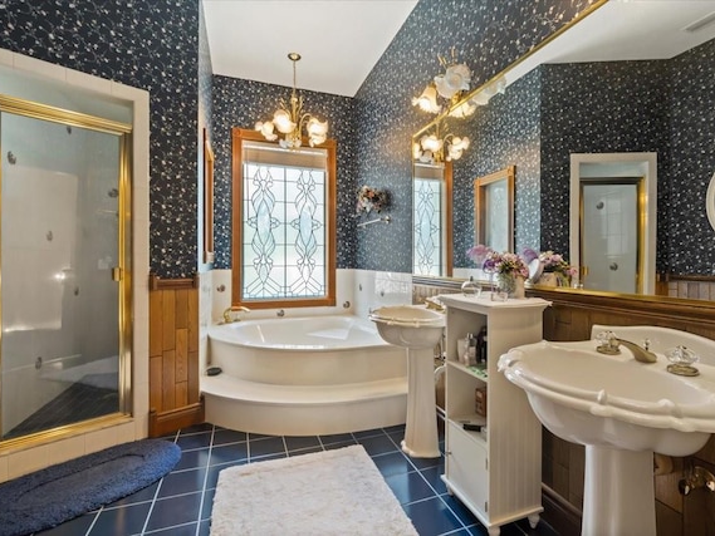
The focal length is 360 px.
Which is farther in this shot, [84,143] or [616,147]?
[84,143]

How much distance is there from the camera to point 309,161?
14.7 feet

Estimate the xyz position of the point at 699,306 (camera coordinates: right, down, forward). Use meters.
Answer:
(1.06, 0.12, 1.07)

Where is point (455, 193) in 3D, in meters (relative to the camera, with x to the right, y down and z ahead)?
(0.65, -0.49, 2.37)

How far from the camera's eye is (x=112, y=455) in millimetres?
2277

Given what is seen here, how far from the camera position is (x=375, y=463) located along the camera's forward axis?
2.14 meters

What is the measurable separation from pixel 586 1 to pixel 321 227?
3.47 meters

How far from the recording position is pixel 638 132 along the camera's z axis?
1226 mm

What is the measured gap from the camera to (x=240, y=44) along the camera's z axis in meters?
3.53

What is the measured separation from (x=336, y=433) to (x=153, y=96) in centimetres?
266

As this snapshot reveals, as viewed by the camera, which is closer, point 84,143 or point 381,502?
point 381,502

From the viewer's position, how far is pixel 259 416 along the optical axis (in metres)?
2.57

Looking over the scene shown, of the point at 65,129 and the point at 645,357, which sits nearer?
the point at 645,357

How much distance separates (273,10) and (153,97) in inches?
50.1

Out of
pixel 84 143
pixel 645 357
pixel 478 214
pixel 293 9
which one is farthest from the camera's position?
pixel 293 9

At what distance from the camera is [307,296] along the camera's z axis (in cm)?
452

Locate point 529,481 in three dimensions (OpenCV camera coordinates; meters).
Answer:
(0.78, 0.97, 1.61)

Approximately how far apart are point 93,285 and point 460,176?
2.66m

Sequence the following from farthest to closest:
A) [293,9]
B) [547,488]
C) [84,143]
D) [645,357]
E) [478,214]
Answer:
[293,9], [84,143], [478,214], [547,488], [645,357]

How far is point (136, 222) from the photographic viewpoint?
8.23ft

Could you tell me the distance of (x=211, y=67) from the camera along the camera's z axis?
387 centimetres

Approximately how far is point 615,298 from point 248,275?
12.3ft

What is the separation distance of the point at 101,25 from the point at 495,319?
2.93 metres
